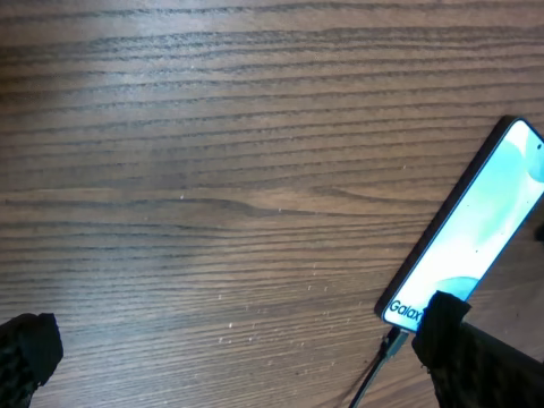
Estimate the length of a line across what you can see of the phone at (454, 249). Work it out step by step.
Actual size: about 15.5 cm
Edges: (399, 326), (537, 135)
Size in pixels = sqrt((537 - 399)^2 + (326 - 135)^2) = 236 px
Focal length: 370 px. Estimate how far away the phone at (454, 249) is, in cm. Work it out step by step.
Distance from the camera = focal length * actual size / size in pixels = 370 * 15.5 / 236 = 24.3 cm
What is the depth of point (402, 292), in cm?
24.9
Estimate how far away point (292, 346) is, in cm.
24.1
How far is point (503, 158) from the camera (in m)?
0.23
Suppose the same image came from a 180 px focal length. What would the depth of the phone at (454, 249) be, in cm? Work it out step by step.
Distance from the camera = focal length * actual size / size in pixels = 180 * 15.5 / 236 = 11.8 cm
